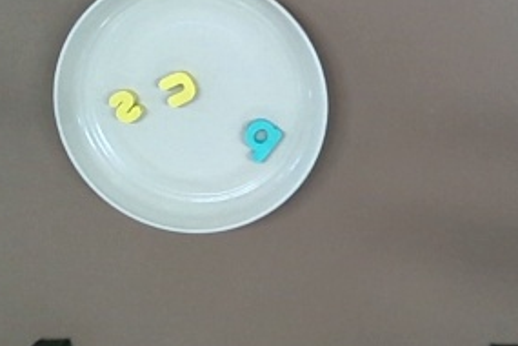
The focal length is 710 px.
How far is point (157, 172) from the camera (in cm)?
54.7
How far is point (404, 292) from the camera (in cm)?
57.7
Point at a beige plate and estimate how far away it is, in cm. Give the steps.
Location: (182, 184)
Endpoints: (53, 101), (328, 101)
Size in pixels = 328 - 53 = 275 px
Real size ≈ 20.1 cm
Distance = focal length * real size / size in pixels = 710 * 20.1 / 275 = 51.9 cm
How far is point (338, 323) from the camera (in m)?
0.585
